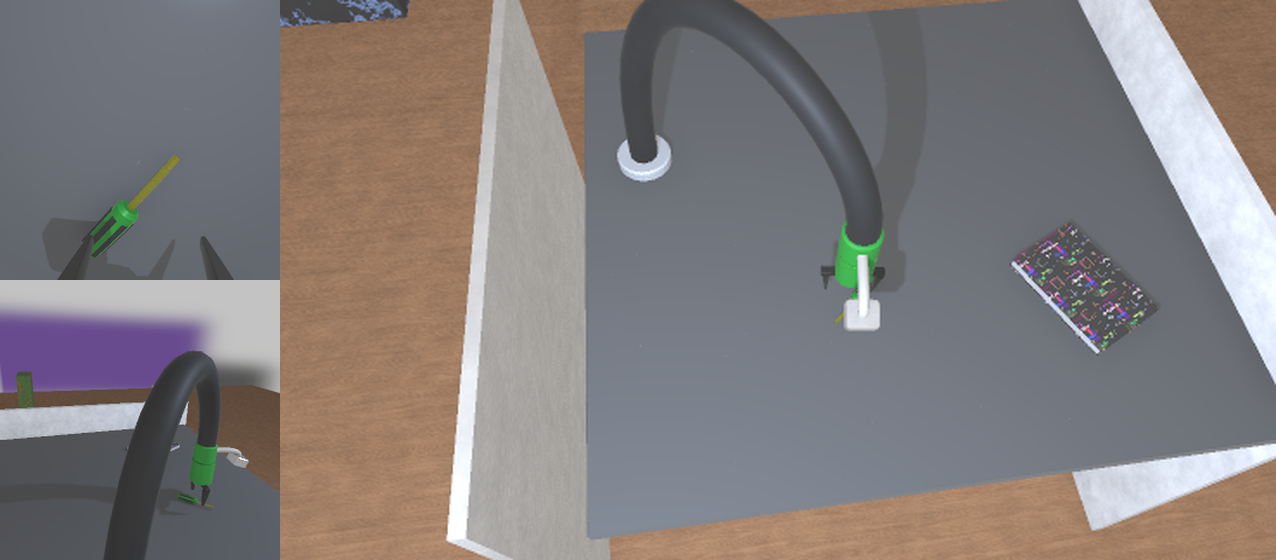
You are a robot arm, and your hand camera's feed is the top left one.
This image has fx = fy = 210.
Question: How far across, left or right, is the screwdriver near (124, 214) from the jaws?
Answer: Left by 15 mm

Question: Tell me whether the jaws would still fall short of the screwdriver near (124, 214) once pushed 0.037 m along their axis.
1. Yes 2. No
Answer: 2. No

